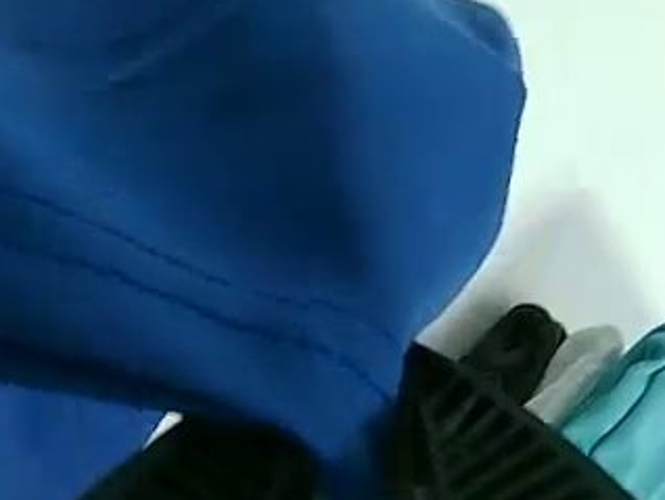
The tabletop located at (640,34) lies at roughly 361 millimeters from the camera.
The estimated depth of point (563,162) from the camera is 353 millimeters.
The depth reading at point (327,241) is 121 millimeters.
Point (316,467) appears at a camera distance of 117 millimeters.
